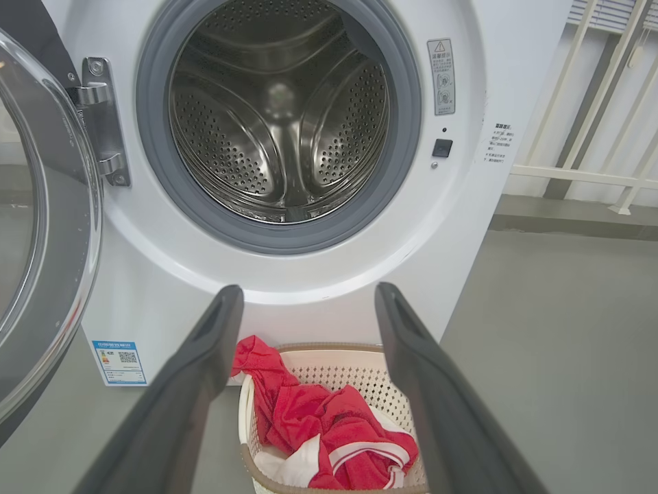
(1) What's the depth of pixel 423,23 in this frame, in mm?
Solution: 382 millimetres
(2) Is the separation between pixel 559,318 and the camera under 1900 millimetres? Write 1 for yes and 0 for no.
Solution: 1
(3) Give me the depth of pixel 126,211. In mm, please.
Solution: 436 millimetres
(4) Camera distance of pixel 605,57, in mm?
Solution: 1370 millimetres
(5) Which lies at a shorter distance from the camera: pixel 404,455 or pixel 380,371?
Solution: pixel 404,455
